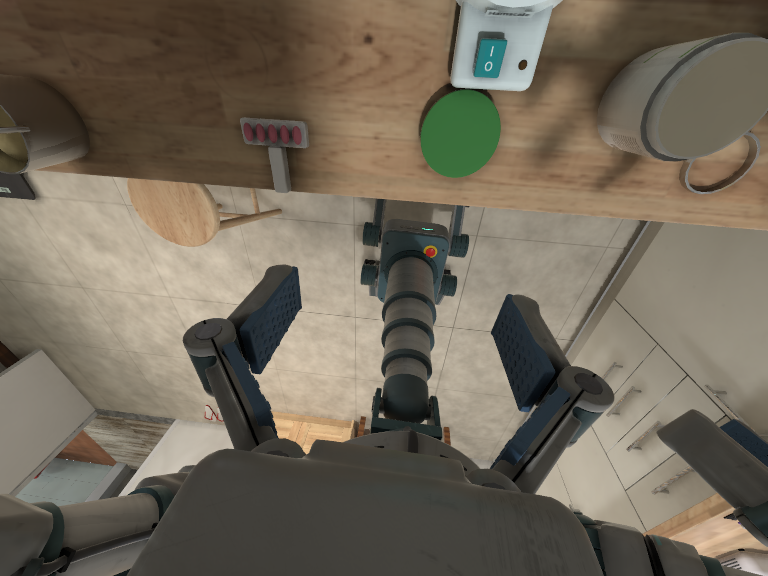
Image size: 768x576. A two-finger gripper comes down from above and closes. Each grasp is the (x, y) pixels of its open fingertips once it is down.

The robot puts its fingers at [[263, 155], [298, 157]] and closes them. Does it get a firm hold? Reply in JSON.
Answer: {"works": true}

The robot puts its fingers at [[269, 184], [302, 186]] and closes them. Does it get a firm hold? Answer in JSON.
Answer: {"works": false, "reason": "off_balance"}

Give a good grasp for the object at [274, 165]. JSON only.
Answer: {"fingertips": [[244, 146], [314, 153]]}

